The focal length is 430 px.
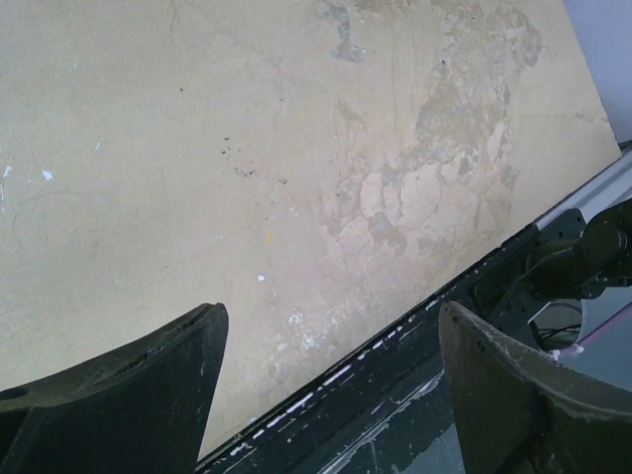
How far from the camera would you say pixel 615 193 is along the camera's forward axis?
54.4 centimetres

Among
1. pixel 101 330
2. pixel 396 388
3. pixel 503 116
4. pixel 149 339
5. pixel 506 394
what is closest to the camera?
pixel 506 394

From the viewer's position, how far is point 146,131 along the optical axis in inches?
13.25

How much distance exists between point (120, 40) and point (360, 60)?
0.206 metres

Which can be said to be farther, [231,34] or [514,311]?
[514,311]

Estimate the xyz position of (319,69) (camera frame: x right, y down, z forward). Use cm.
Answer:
(0.4, -15.3, 39.7)

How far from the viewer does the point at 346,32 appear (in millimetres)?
412

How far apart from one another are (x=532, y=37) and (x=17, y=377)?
2.010ft

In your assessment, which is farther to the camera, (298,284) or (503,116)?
(503,116)

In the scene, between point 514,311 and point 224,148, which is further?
point 514,311

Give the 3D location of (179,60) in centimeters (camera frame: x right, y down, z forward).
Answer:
(-10.7, -13.9, 35.1)

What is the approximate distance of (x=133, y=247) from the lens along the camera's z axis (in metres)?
0.326

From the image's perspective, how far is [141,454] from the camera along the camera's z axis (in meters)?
0.090

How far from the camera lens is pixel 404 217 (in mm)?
417

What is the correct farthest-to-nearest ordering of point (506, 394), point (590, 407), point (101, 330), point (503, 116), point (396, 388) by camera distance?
point (503, 116), point (396, 388), point (101, 330), point (506, 394), point (590, 407)

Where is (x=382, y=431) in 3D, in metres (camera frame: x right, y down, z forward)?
(0.059, 0.173, 0.378)

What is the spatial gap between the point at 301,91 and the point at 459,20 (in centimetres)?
22.2

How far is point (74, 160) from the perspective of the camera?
1.042 feet

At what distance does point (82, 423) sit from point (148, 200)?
0.925 feet

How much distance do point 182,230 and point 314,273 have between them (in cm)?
11.4

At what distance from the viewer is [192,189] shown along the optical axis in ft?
1.134

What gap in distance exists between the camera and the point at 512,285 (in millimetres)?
443

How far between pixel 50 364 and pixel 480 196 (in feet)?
1.342
